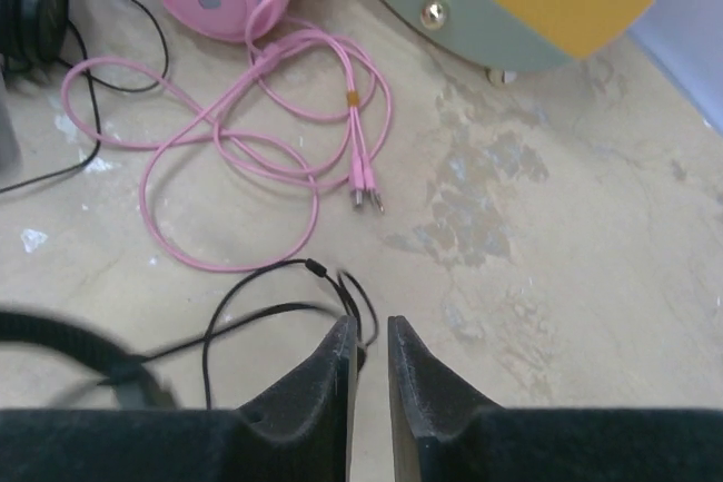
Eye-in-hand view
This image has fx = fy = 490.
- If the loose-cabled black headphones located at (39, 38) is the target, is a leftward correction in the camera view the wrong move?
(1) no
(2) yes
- 1
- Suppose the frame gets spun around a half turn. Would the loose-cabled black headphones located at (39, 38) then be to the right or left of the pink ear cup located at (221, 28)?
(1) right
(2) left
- 1
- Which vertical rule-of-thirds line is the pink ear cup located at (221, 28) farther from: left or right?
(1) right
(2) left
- 1
